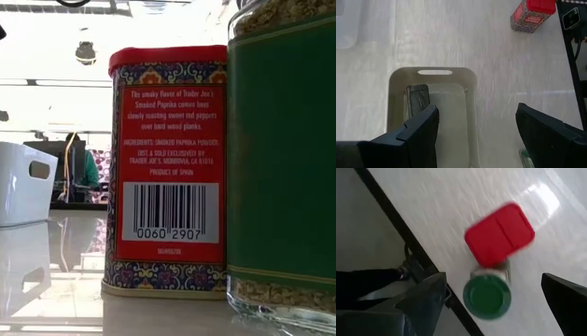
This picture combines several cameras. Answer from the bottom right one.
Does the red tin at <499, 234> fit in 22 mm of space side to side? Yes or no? No.
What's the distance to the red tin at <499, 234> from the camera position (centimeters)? 16.0 cm.
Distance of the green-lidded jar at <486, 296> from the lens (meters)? 0.146 m.
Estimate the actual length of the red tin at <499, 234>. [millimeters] 69 mm.
